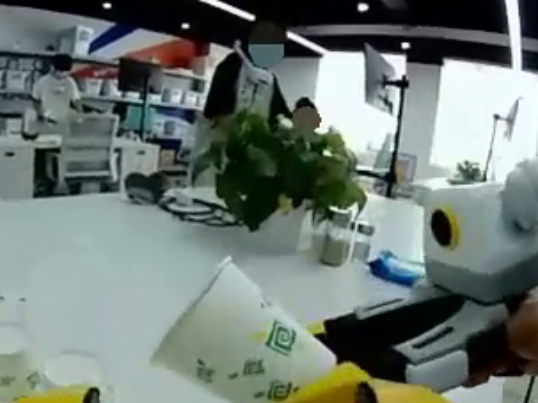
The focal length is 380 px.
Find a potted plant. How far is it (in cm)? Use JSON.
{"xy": [279, 173], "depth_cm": 76.0}
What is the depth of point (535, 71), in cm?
380.5
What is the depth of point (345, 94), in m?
5.70
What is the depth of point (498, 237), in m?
0.16
